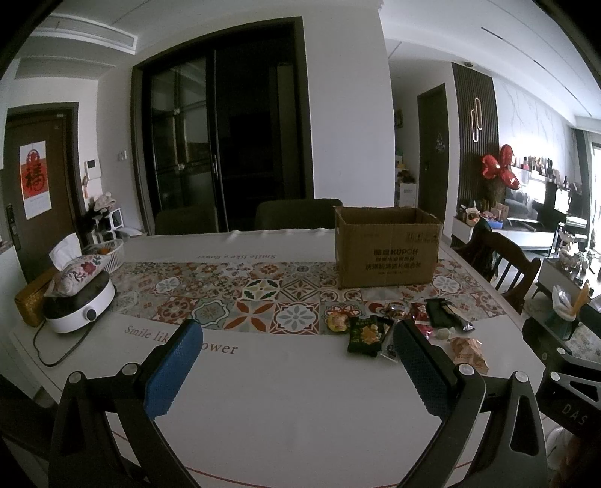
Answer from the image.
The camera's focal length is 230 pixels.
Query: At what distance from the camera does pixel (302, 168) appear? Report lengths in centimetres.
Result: Seen from the camera, pixel (302, 168) lies at a depth of 159.9 centimetres.
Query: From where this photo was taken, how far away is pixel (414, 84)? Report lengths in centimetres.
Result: The range from the camera to pixel (414, 84) is 255.4 centimetres.
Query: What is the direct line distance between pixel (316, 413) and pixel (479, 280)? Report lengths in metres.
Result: Pixel (316, 413) and pixel (479, 280) sit about 0.531 metres from each other.
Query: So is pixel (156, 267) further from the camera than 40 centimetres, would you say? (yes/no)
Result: yes
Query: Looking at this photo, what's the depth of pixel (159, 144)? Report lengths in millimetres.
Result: From the viewpoint of this photo, pixel (159, 144) is 1602 millimetres away.
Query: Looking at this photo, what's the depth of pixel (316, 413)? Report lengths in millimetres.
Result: The camera is separated from pixel (316, 413) by 245 millimetres.
